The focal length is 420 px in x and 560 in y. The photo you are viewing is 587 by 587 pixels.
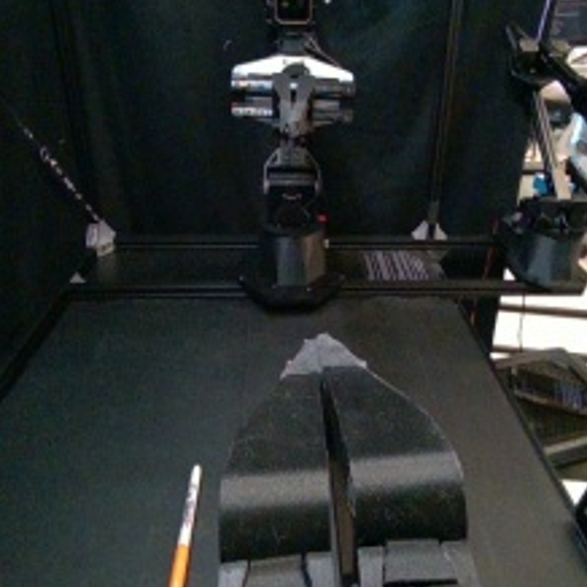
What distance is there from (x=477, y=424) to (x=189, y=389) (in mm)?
401

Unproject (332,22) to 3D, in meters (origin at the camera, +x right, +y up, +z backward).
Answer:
(0.077, 0.398, -0.822)

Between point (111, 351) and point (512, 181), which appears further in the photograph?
point (512, 181)

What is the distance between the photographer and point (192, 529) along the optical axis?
0.45m

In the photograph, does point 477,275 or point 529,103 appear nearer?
point 529,103

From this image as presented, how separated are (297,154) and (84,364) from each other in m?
0.42

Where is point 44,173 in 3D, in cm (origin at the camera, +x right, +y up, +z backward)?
(-43.1, 15.6, -73.7)

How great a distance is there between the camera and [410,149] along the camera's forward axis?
0.90m

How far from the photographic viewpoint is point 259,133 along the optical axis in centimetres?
88.7

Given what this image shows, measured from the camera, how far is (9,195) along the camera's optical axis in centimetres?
65.0

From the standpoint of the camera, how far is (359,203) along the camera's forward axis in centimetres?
93.6

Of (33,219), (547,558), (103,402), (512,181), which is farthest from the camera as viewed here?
(512,181)

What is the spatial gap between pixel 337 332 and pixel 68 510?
42.5 centimetres

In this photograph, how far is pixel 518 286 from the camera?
0.81 meters

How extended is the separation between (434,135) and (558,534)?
24.73 inches

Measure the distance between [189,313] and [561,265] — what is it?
677mm

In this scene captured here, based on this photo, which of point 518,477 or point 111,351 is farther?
point 111,351

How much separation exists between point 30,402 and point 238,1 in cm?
62.9

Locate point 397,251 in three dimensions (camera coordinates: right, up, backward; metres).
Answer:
(0.229, 0.069, -0.926)

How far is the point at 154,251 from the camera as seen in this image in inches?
35.70

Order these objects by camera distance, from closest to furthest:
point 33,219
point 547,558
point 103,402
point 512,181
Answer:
1. point 547,558
2. point 103,402
3. point 33,219
4. point 512,181

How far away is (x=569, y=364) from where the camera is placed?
2.872 feet

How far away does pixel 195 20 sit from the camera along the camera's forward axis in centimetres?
81.7
